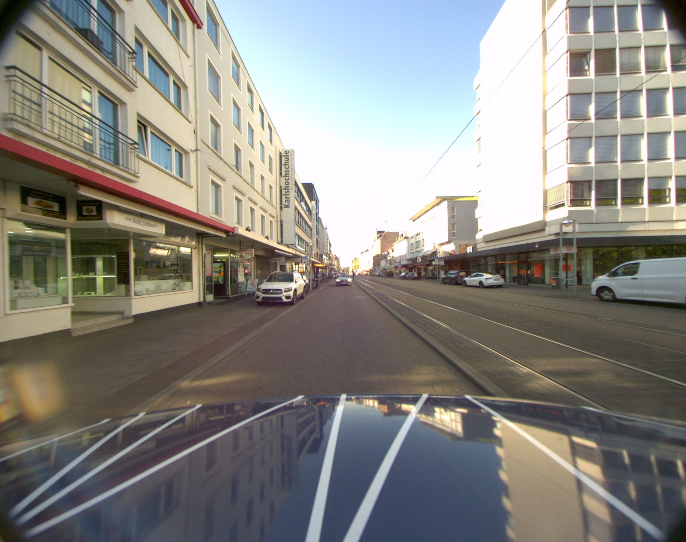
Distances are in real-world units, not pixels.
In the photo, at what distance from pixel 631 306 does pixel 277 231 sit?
2411 cm

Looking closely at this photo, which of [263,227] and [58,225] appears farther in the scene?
[263,227]

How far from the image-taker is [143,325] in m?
7.71

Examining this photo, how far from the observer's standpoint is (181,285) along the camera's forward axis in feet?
33.1

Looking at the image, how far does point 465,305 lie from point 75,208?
13098mm

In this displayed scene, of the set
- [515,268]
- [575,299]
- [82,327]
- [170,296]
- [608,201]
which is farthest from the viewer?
[515,268]

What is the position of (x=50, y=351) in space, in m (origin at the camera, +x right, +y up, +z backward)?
(-6.35, -1.68, -5.22)

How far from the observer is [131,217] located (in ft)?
20.0

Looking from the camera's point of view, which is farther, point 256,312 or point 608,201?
point 608,201

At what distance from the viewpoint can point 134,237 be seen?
21.3 feet

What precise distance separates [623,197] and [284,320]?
90.4 feet

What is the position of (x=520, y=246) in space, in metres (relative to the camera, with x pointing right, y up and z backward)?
(14.69, 2.23, -20.03)

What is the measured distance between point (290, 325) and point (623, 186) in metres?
25.8

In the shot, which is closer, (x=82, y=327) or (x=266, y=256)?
(x=82, y=327)

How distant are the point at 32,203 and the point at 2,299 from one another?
1989mm

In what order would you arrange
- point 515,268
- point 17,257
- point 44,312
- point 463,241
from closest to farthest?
point 17,257, point 44,312, point 515,268, point 463,241

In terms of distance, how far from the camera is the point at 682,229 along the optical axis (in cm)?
1733

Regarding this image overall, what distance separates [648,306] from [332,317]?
13.8m

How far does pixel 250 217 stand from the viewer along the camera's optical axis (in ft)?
58.0

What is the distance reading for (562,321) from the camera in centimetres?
718

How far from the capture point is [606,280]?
11323 mm

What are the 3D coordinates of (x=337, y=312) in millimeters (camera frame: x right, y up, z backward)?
(-277, -1641, -10063)

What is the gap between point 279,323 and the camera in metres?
8.41
